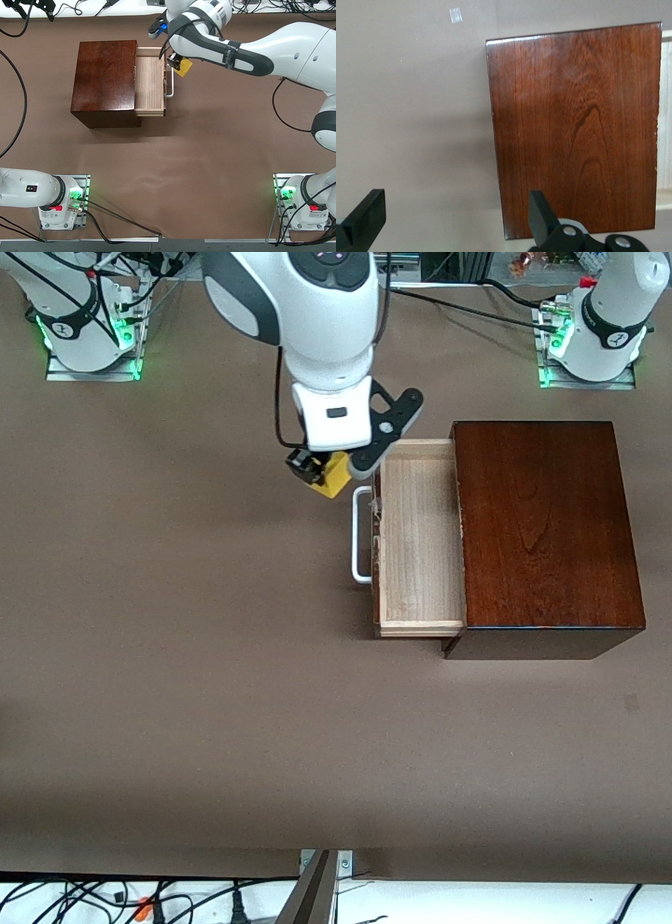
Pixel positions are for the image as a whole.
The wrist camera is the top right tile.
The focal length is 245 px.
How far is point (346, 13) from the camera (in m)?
0.561
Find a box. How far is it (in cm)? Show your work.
Pixel: (572, 126)
Edge pixels: (495, 139), (657, 125)
Apparent span = √((657 − 495)² + (139 − 125)²) = 163 px
Physical span ≈ 25.3 cm
Distance = focal length × physical span / apparent span = 245 × 25.3 / 163 = 38.0 cm
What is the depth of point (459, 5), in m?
0.549
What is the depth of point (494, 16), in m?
0.551
